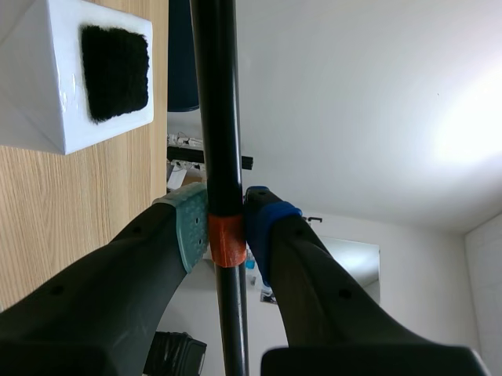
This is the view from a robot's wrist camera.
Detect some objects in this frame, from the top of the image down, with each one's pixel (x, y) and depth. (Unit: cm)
- white box: [43, 105], 21.8 cm
- black bag: [169, 354], 186.2 cm

